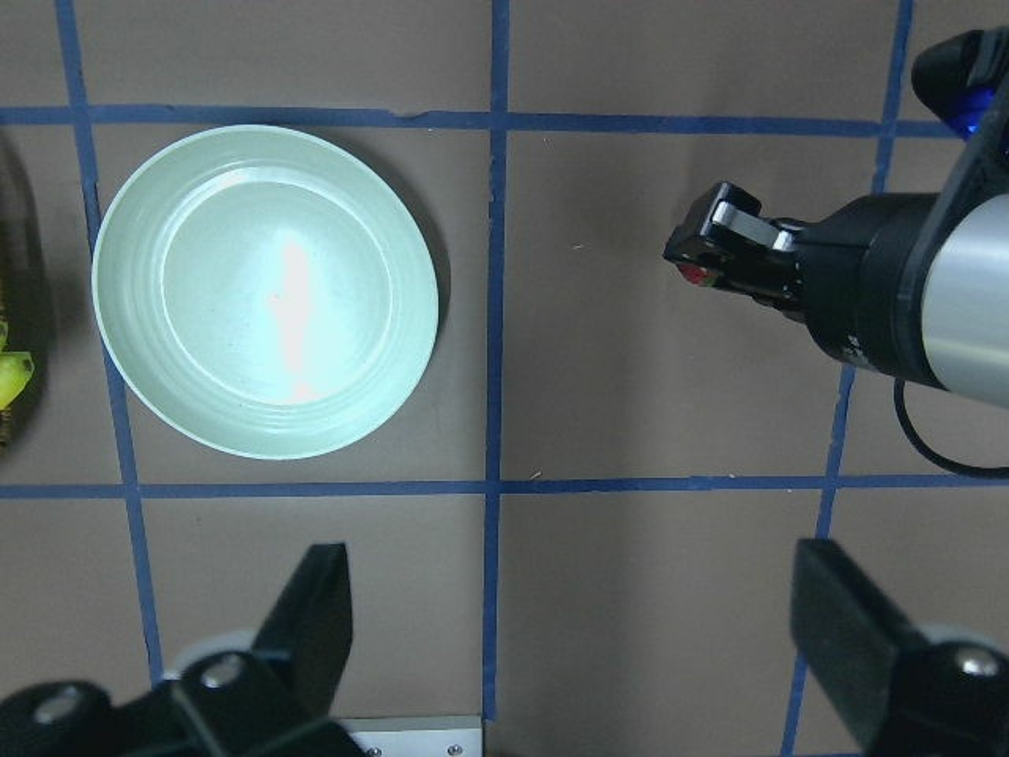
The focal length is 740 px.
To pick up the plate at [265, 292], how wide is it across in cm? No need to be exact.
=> ~20 cm
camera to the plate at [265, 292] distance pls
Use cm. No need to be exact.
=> ~45 cm
